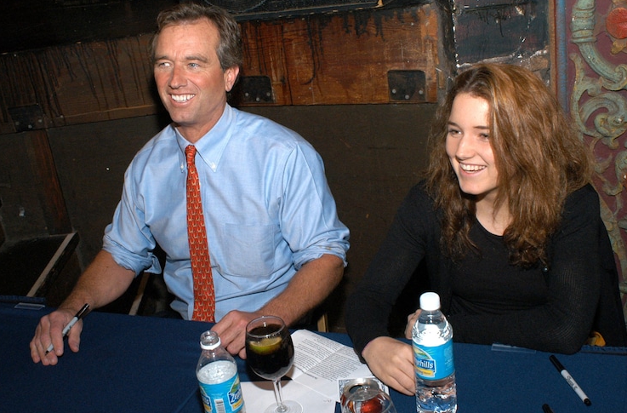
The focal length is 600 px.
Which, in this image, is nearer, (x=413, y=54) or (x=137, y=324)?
(x=137, y=324)

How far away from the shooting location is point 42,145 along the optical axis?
3.16 meters

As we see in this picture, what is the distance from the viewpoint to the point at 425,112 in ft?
8.38

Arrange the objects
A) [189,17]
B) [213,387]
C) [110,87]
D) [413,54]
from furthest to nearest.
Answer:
[110,87], [413,54], [189,17], [213,387]

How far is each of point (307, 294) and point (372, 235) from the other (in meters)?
1.11

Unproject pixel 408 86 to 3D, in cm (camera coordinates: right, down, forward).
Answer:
(40, -50, 250)

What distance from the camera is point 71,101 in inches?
121

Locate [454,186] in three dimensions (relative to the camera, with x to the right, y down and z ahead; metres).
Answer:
(0.42, -0.06, 1.78)

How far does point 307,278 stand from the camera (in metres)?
1.92

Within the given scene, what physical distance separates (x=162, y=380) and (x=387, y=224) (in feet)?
5.34

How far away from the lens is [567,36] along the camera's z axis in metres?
2.30

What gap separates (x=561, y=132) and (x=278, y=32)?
1.42 metres

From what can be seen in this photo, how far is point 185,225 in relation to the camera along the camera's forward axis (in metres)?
2.12

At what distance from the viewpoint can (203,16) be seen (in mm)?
2070

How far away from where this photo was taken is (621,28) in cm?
219

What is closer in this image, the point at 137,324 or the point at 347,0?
the point at 137,324

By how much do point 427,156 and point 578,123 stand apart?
61cm

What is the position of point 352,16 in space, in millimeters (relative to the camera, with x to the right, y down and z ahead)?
(165, -799, 2515)

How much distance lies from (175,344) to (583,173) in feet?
4.03

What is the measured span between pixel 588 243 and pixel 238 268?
3.67 feet

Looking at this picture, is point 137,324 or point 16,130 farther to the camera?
point 16,130

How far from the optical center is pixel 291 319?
1.82 m

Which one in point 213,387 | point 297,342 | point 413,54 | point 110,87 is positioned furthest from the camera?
point 110,87
